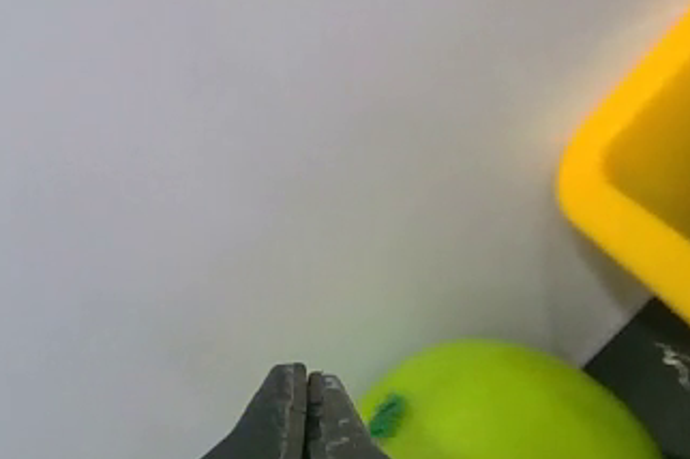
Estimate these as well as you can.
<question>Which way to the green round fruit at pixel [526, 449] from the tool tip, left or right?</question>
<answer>That's right.</answer>
